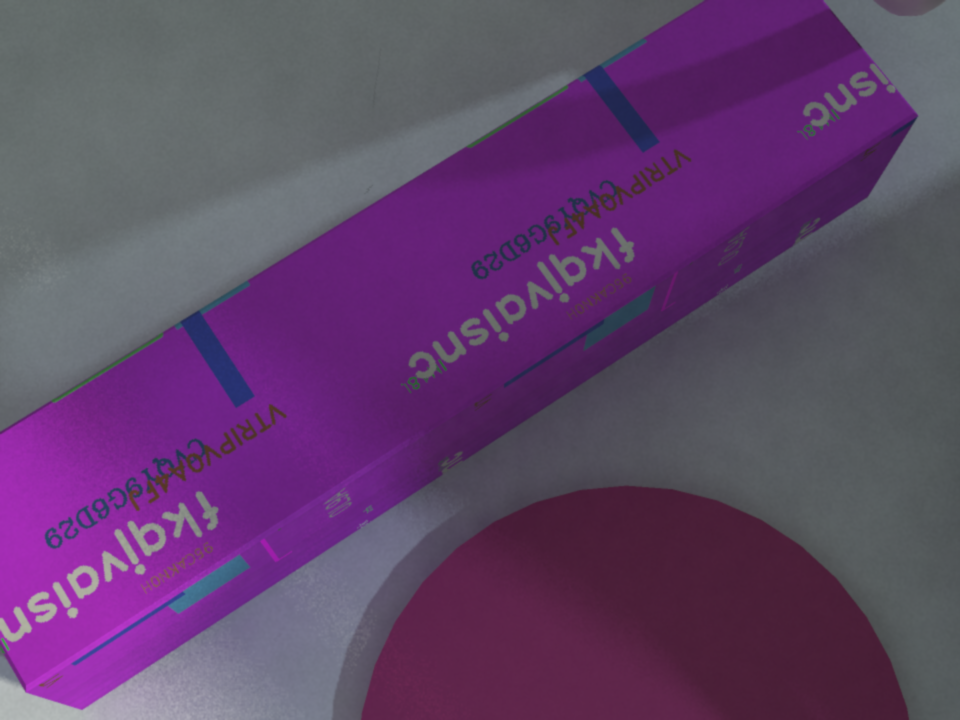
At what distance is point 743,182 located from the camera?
0.281 m

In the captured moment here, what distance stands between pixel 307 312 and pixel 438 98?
0.077 meters

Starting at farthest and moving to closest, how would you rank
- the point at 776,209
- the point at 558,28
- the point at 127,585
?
the point at 558,28 → the point at 776,209 → the point at 127,585

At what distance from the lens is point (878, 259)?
0.320m

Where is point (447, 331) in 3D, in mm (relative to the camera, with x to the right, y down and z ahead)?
(-6, -5, 273)

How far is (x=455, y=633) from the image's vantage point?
0.293 meters

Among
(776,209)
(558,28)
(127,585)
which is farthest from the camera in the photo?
(558,28)

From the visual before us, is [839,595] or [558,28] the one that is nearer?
[839,595]

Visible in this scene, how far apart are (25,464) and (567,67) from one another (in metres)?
0.143

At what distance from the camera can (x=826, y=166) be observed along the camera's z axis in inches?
11.11

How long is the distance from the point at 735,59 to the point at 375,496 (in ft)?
0.346

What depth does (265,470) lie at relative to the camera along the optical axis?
265 millimetres

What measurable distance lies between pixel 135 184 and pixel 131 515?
8.9 cm

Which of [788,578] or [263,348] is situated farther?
[788,578]

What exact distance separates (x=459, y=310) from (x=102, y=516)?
7.1 cm

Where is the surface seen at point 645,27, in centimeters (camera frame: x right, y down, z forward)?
(3.6, -7.2, 33.5)

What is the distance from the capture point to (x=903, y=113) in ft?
0.936

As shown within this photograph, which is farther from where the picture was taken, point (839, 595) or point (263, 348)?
point (839, 595)

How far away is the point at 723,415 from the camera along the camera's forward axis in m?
0.310

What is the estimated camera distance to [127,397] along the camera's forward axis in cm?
26.9

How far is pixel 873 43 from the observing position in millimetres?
334

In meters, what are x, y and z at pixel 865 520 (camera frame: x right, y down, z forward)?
(0.076, 0.032, 0.304)

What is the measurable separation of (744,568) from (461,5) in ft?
0.444
